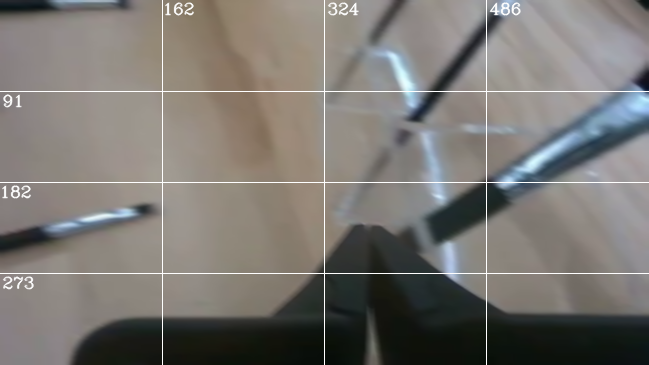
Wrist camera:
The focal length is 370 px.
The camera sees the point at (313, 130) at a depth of 198 mm.
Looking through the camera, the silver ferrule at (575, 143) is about 131 mm away.
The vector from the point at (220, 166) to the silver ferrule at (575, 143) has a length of 150 mm.
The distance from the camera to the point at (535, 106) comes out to 242 mm.
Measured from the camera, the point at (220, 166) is 178 mm away.
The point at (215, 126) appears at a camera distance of 188 mm.
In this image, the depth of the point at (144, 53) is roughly 201 mm.
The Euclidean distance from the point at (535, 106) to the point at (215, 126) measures 207 mm.
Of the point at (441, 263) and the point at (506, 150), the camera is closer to the point at (441, 263).
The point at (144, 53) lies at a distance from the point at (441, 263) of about 192 mm.
